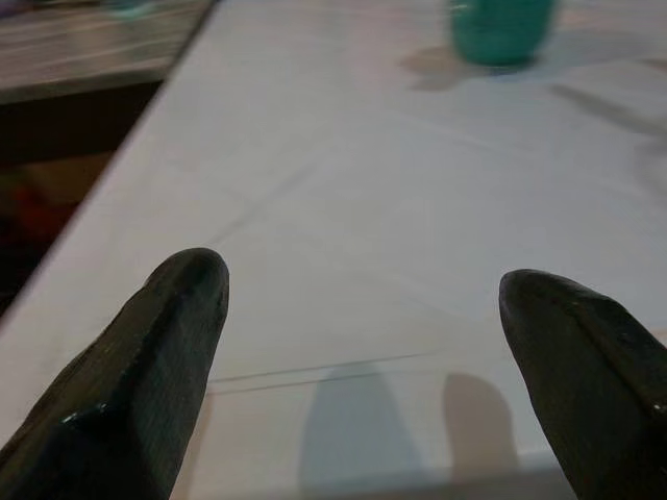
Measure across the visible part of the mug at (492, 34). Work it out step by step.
True span ≈ 6.5 cm
Opposite edges: (450, 34), (546, 34)
Span in pixels = 546 - 450 = 96 px
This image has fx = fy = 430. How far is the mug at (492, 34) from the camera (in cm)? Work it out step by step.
Distance from the camera = focal length * true span / span in pixels = 430 * 6.5 / 96 = 29.1 cm
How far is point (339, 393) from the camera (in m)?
0.123
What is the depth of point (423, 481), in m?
0.104
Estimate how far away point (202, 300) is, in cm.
8.4
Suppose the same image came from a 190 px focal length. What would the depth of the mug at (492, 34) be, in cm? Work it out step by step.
Distance from the camera = focal length * true span / span in pixels = 190 * 6.5 / 96 = 12.9 cm
